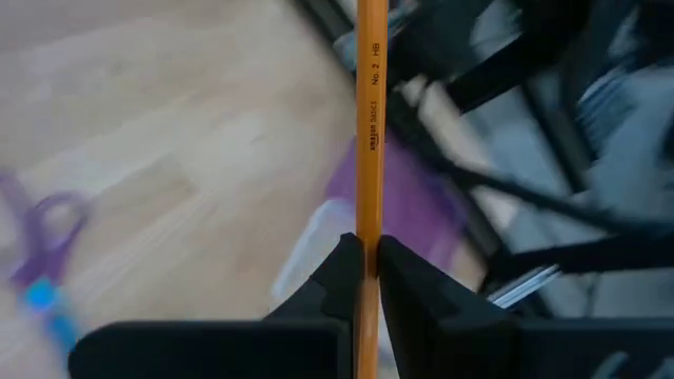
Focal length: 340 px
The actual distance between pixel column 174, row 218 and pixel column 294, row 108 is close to 205 mm.
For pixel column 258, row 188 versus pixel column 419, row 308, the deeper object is pixel column 258, row 188.
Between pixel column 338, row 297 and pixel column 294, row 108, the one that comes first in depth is pixel column 338, row 297.
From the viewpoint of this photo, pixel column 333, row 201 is 400 mm away.
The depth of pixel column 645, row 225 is 400 mm.
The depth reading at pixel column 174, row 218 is 332 mm.
